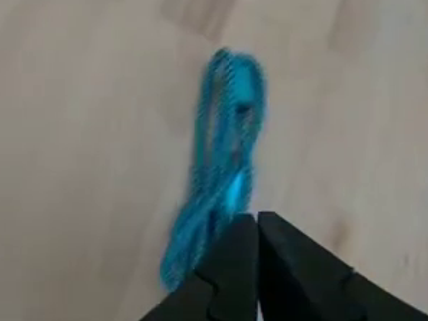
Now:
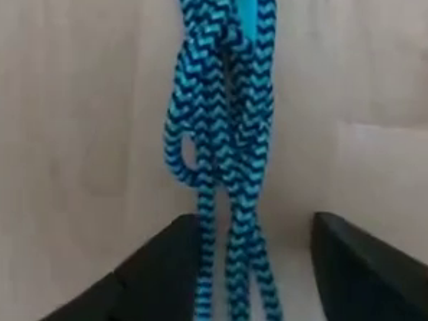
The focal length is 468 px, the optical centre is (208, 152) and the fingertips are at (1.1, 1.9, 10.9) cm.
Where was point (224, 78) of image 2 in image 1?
[208, 229]
